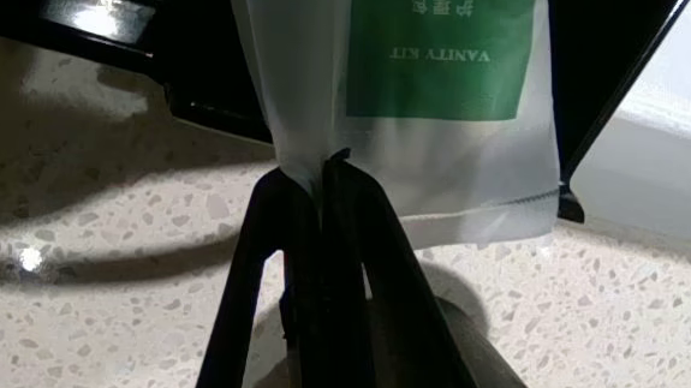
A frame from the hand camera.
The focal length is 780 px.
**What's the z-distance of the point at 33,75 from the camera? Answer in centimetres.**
16.4 centimetres

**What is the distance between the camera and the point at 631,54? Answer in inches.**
6.2 inches

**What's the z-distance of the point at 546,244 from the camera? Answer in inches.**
9.4 inches

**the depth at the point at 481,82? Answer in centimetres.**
13.6 centimetres

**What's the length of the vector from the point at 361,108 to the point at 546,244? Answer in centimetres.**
12.2 centimetres

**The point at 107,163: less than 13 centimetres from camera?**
No

